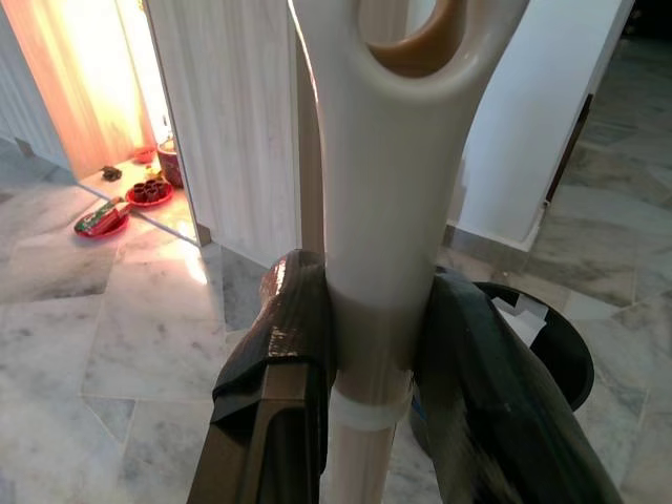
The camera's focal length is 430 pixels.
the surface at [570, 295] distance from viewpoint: 1.22 meters
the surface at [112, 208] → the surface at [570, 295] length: 1.45 meters
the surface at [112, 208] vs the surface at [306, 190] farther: The surface at [112, 208]
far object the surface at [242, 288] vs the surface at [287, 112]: The surface at [242, 288]
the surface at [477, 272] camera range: 1.29 meters
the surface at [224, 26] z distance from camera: 0.84 meters
